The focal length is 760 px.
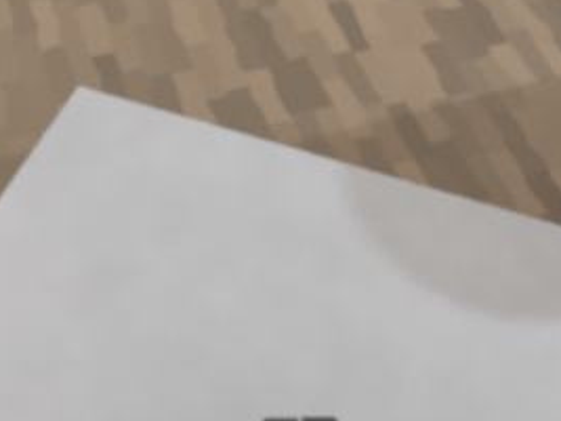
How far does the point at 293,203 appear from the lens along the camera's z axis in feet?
0.72

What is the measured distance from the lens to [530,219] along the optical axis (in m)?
0.22

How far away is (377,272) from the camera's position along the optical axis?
207 millimetres

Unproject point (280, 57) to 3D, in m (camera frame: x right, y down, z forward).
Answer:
(0.000, -0.057, 0.293)

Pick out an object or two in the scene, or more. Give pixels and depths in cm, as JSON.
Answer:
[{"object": "box", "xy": [368, 306], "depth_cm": 20.1}]

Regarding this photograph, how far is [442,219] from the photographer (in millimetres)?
218

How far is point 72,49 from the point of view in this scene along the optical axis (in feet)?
0.96

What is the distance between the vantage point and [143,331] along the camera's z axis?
0.20 m

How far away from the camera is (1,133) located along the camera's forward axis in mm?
268

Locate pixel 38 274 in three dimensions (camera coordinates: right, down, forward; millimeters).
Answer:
(-65, 17, 205)

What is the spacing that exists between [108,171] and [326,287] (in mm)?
75

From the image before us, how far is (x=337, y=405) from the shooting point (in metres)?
0.18
